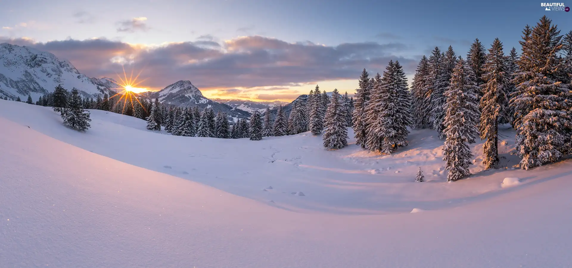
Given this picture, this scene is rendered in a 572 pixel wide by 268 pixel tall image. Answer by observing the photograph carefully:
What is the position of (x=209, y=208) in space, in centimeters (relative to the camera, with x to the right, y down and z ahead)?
(-203, 199, 615)

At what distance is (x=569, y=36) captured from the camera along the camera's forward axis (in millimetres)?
22422

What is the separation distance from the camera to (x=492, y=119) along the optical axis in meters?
22.0

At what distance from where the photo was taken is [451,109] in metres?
22.2

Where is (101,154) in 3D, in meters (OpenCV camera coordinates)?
(-15.01, 1.63, 18.69)

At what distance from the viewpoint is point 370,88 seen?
131 ft

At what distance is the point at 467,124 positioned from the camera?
70.1 ft

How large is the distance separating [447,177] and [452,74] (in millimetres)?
9909

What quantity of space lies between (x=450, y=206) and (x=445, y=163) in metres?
14.6

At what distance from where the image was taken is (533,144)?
18094 millimetres

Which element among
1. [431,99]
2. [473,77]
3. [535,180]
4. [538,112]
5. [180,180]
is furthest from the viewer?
[431,99]

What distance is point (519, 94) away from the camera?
20656 mm

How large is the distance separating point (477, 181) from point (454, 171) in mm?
1790

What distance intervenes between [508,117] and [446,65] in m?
12.7

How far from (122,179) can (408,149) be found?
32.5 metres

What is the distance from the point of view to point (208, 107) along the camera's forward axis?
63.8 metres

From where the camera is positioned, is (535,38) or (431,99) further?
(431,99)

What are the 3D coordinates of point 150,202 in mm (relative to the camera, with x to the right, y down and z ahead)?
(-3085, 1575, 5254)

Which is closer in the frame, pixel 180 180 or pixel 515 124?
pixel 180 180

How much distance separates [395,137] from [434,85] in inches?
481

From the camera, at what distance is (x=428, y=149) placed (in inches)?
1147

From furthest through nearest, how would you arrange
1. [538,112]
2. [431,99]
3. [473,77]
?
[431,99] > [473,77] > [538,112]
